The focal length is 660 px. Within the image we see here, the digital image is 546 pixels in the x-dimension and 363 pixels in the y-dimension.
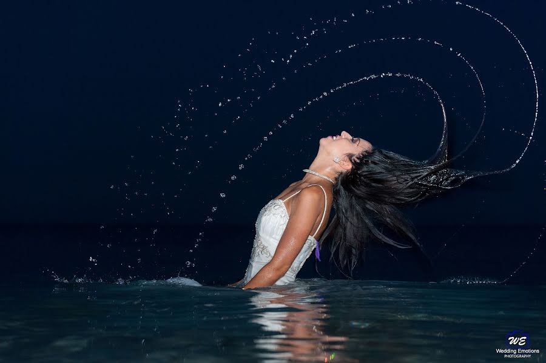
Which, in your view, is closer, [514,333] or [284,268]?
[514,333]

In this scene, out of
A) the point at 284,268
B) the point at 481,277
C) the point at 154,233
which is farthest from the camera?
the point at 154,233

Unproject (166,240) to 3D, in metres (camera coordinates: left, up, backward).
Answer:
(7.70, -4.26, -47.62)

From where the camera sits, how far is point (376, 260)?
82.1 feet

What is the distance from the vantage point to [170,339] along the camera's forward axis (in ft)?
14.8

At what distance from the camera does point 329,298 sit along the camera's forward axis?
6355mm

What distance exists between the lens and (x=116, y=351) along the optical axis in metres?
4.21

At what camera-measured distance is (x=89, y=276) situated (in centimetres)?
1603

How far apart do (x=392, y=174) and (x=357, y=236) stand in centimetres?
88

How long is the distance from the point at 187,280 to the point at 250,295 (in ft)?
5.28

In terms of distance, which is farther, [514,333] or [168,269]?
[168,269]

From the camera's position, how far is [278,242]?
7629 mm

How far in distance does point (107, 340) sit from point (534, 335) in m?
3.06

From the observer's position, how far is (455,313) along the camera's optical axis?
5.58m

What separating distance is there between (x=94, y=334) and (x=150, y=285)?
8.05 ft

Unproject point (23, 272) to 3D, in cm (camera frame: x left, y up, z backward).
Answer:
(591, -216, -1562)

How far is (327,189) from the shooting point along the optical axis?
7414 millimetres

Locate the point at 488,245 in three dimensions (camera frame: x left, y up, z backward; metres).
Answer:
(-12.49, -3.69, -38.12)

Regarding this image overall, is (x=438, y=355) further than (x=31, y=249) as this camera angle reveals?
No

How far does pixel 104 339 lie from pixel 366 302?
2552 mm

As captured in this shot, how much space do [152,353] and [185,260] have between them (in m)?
20.9

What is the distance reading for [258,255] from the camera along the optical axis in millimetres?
7758

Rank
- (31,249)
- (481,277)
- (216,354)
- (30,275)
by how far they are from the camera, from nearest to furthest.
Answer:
(216,354) → (30,275) → (481,277) → (31,249)
